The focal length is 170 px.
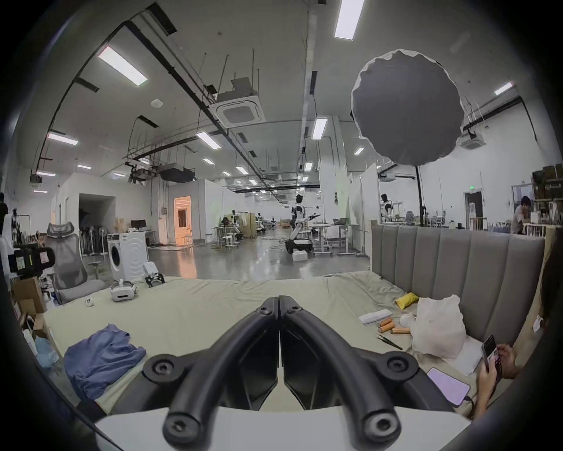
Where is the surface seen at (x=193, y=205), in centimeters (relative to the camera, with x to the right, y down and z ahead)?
(-403.7, -92.4, 689.3)

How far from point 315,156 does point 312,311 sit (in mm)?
7489

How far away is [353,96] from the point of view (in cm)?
80.6

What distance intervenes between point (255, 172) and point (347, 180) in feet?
17.038

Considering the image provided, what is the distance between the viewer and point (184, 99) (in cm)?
395.9

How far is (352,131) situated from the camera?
6276 mm

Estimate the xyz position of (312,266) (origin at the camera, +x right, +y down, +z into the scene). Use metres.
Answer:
(0.591, 0.774, 3.075)

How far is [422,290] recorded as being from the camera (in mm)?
552

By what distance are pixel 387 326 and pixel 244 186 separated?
331.51 inches

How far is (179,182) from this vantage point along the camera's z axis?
271.67 inches

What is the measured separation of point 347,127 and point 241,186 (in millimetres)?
5834

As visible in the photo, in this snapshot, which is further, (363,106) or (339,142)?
(339,142)

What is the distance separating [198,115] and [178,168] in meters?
2.369

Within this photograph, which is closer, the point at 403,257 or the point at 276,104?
the point at 403,257

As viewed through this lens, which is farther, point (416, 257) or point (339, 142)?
point (339, 142)

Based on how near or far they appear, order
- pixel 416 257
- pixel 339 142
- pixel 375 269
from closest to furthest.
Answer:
pixel 416 257 < pixel 375 269 < pixel 339 142

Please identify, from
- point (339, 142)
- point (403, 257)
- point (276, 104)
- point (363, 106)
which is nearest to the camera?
point (403, 257)

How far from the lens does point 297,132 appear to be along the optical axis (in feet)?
22.459

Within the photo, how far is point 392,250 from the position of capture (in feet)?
2.734

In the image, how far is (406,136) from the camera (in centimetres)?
81.3

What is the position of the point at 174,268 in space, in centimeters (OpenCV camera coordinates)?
(-242.4, 95.7, 318.0)

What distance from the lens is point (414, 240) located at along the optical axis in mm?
642

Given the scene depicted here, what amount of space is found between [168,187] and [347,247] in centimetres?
829.2
